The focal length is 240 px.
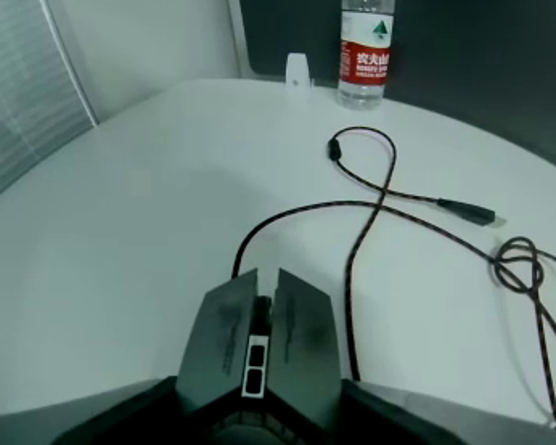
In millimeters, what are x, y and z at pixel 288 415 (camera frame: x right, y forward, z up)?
(5, 72, -70)

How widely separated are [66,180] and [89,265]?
0.672 ft

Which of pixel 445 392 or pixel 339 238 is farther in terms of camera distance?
pixel 339 238

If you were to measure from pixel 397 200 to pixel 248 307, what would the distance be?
0.474ft

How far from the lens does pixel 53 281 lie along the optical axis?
5.78 inches

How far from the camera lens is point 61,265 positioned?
15.8 centimetres

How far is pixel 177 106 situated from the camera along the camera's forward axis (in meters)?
0.407

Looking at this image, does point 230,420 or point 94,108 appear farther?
point 94,108

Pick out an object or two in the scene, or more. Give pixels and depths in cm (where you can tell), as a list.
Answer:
- desk [111, 212]: 20.1 cm
- dark computer mouse [262, 339]: 9.6 cm
- water bottle [365, 15]
- dark partition [513, 4]

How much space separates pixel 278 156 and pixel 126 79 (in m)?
0.491

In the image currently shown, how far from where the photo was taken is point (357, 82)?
299 millimetres

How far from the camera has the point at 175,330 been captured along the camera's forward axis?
119mm

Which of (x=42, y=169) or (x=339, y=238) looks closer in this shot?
(x=339, y=238)

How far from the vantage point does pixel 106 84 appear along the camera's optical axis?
439mm

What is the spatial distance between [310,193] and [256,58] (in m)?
0.375

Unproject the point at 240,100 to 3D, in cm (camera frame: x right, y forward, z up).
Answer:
(-5.9, 38.5, 20.2)

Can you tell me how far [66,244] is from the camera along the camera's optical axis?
17.6 cm

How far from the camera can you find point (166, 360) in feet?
0.347
